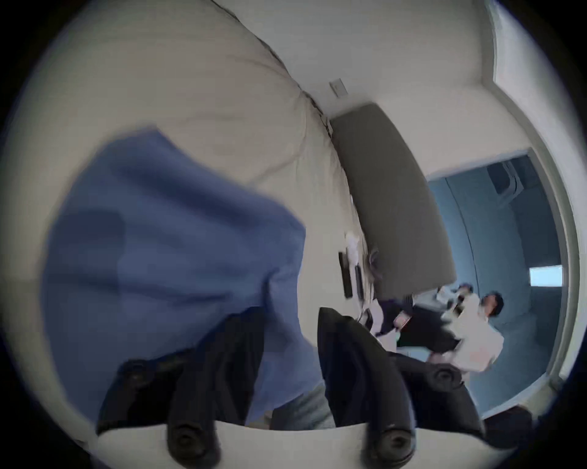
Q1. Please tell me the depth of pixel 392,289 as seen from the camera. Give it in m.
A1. roughly 0.797 m

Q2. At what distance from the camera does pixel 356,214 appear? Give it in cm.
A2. roughly 97.4 cm

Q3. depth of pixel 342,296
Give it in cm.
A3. roughly 45.1 cm

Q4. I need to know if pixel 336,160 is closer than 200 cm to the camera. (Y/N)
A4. Y

